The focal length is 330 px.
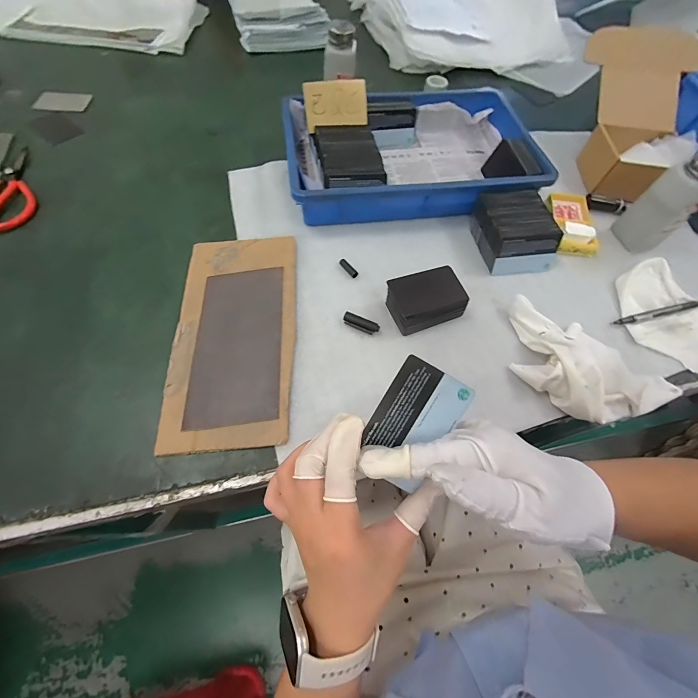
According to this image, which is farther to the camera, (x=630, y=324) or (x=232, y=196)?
(x=232, y=196)

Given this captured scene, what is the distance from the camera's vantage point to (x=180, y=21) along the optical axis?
691mm

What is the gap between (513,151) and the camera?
1.580ft

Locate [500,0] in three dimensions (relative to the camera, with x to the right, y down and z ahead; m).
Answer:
(0.341, -0.786, 0.746)

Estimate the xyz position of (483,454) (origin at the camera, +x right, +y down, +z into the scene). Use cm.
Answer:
(7.8, 6.1, 19.1)

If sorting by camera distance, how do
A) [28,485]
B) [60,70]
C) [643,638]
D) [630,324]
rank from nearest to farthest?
[643,638] < [28,485] < [630,324] < [60,70]

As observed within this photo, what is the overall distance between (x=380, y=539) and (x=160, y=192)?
53.6 cm

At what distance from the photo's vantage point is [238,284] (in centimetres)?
41.8

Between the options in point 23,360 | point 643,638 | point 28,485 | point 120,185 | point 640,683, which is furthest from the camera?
point 120,185

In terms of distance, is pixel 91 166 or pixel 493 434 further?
pixel 91 166

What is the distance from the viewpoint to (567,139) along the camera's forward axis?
59.9 centimetres

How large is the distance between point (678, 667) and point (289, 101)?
2.365ft

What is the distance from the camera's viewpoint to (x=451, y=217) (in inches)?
19.12

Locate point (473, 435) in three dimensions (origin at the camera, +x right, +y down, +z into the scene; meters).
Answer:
(0.077, 0.053, 0.204)

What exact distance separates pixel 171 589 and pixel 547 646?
3.272 feet

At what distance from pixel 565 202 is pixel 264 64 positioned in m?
0.656

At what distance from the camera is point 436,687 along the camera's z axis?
227 mm

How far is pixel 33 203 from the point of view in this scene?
466mm

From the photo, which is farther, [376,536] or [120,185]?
[120,185]

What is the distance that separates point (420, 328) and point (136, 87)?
0.698 meters

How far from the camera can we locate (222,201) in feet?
1.616

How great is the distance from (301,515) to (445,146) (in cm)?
61.5

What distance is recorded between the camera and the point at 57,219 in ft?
1.490
